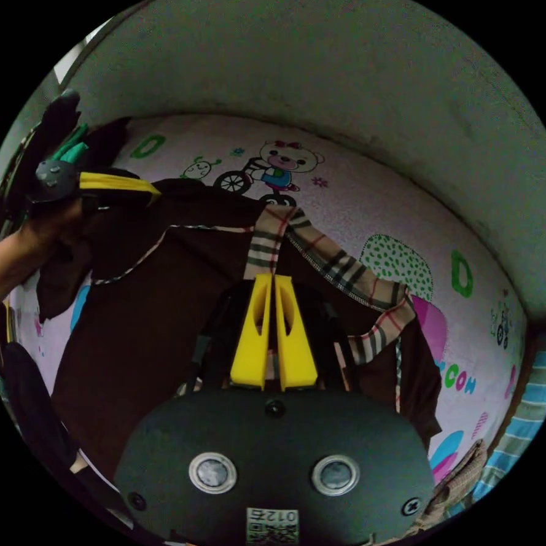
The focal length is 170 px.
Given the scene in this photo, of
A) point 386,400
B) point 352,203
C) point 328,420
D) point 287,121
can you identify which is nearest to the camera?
point 328,420

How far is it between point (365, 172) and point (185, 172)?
295 mm

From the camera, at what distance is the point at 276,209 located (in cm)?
19.6

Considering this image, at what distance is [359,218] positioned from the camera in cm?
20.8

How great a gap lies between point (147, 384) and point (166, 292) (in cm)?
11.3

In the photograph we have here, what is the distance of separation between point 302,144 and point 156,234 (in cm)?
27.1

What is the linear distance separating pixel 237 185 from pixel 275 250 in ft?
0.380

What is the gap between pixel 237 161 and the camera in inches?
9.17

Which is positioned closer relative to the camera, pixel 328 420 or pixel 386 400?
pixel 328 420

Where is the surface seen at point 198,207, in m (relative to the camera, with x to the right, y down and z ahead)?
(-0.093, -0.081, 0.194)

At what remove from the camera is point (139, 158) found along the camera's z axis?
246 mm

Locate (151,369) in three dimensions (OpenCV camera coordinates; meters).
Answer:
(-0.137, 0.108, 0.147)

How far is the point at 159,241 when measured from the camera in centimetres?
18.4

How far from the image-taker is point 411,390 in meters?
0.140

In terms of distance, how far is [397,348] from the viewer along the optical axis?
0.510ft

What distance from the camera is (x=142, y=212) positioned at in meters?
0.178

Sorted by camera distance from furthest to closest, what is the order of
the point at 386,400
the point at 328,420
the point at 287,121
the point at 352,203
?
the point at 287,121
the point at 352,203
the point at 386,400
the point at 328,420

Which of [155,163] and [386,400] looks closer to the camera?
[386,400]

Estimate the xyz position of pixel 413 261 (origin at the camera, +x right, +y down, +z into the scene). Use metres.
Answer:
(0.195, -0.016, 0.192)

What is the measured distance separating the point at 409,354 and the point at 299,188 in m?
0.258

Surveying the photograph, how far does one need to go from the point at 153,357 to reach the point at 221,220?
177 mm

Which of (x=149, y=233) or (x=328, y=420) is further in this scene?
(x=149, y=233)

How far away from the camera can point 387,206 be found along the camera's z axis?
21.7 centimetres
